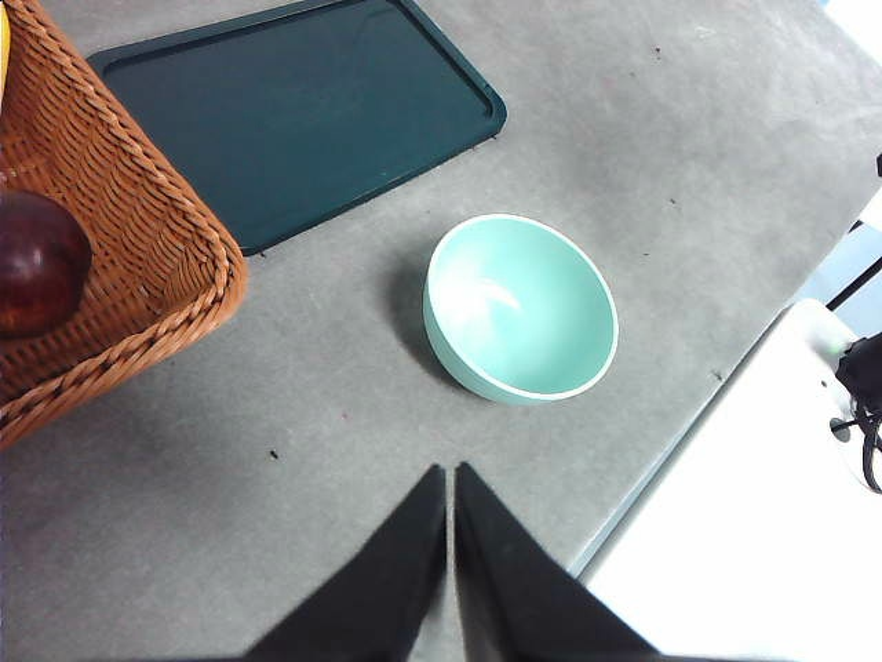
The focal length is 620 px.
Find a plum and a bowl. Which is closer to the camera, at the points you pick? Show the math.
Plum: at (35, 266), depth ~ 26.6 cm
Bowl: at (520, 308), depth ~ 42.7 cm
Depths: 26.6 < 42.7
Closer to the camera: plum
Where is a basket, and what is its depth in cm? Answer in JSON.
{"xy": [139, 235], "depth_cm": 32.4}
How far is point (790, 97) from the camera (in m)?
0.69
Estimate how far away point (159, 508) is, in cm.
29.9
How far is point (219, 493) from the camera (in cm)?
31.1
